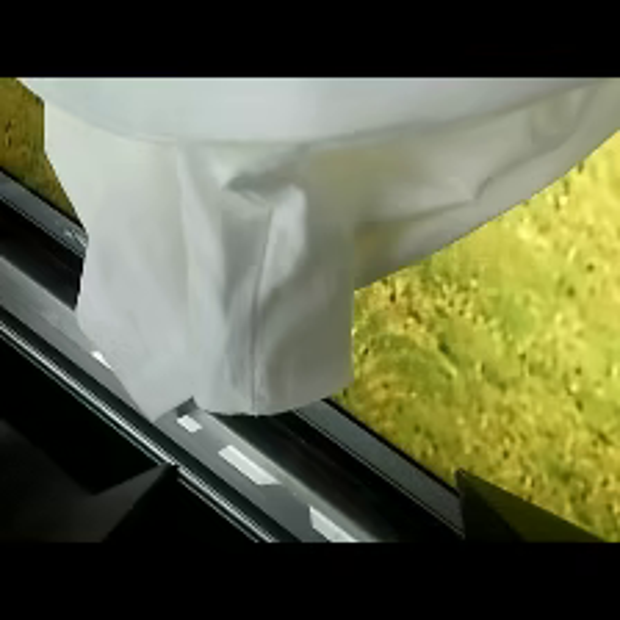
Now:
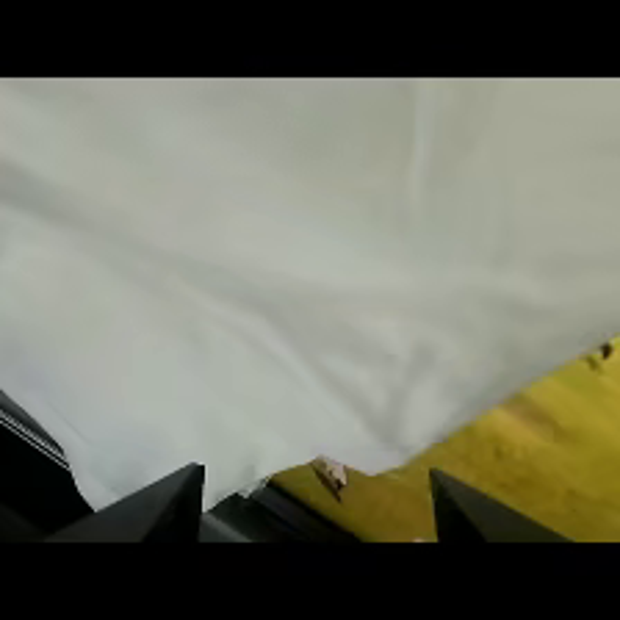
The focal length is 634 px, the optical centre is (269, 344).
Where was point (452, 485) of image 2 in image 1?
on the gripper
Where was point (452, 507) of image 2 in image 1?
on the gripper
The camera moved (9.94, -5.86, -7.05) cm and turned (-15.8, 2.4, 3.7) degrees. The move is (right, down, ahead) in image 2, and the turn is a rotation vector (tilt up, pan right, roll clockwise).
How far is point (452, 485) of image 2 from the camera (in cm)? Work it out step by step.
Match in image 1: it moves with the camera, so can't triangulate
Depth by eye ≈ 15.0 cm
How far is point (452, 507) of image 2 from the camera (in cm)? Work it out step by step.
Match in image 1: it moves with the camera, so can't triangulate
Depth by eye ≈ 14.0 cm
